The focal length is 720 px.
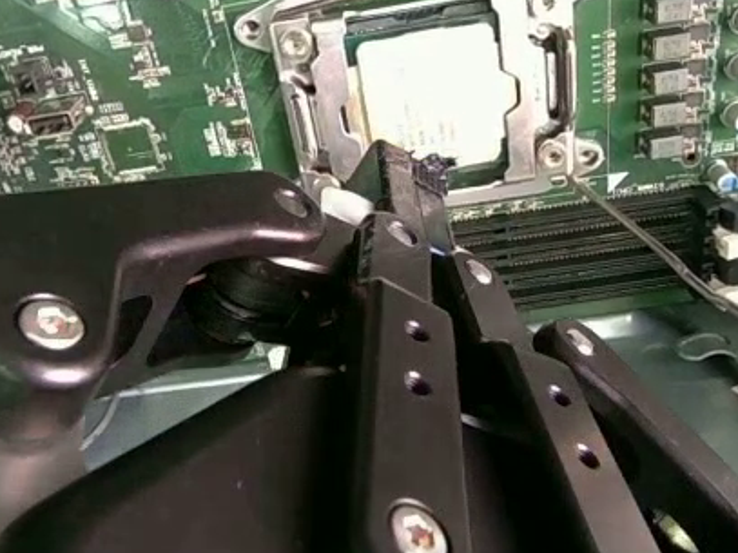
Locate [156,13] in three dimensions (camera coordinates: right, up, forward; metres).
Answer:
(-0.060, 0.074, 0.195)

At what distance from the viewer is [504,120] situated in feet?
0.681

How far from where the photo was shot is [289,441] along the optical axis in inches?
3.07

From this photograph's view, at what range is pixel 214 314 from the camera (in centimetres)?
10.7

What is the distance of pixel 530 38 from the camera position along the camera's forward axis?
196mm

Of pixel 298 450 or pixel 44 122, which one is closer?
pixel 298 450

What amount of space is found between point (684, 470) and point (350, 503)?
0.189 ft

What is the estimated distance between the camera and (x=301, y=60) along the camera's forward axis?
0.649ft

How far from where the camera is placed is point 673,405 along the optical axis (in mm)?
228

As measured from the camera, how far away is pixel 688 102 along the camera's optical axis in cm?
21.3

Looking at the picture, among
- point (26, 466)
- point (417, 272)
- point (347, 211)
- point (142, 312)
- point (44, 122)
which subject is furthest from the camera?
point (44, 122)

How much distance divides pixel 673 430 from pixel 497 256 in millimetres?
136

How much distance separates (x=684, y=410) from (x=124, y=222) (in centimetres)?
19.2

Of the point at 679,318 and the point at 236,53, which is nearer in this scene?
the point at 236,53

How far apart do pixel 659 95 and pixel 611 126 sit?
16 millimetres

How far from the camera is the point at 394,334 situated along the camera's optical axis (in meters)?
0.092

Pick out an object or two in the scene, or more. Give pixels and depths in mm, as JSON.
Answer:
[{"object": "cpu cover", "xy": [312, 95], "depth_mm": 203}, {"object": "green motherboard", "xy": [40, 67], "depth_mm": 202}]

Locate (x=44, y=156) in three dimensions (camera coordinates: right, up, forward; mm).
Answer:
(-102, 37, 219)
